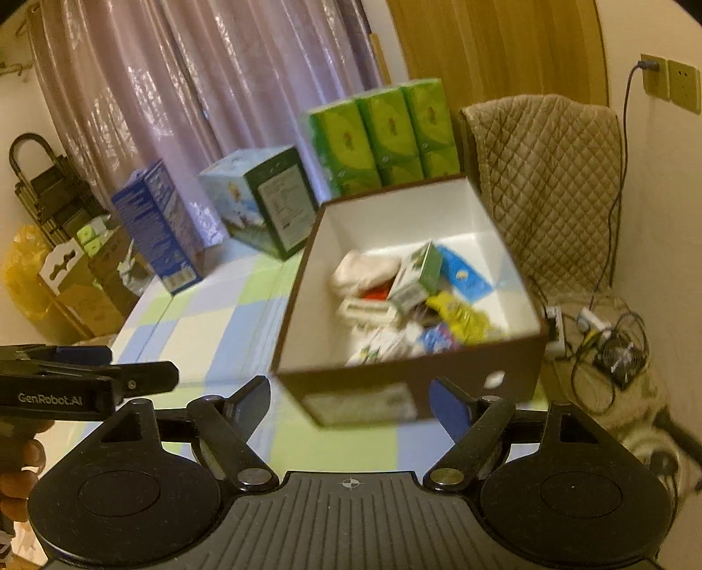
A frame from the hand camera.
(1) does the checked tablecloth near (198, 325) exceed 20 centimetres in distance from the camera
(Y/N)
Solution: Y
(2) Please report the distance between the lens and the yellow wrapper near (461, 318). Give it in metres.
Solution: Approx. 0.367 metres
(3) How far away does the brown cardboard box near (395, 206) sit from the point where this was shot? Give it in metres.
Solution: Approx. 0.524 metres
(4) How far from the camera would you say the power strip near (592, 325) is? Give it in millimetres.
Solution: Approx. 623 millimetres
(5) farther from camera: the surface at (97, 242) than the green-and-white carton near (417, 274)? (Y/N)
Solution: Y
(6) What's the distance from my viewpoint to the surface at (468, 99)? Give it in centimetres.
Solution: Approx. 55.9 centimetres
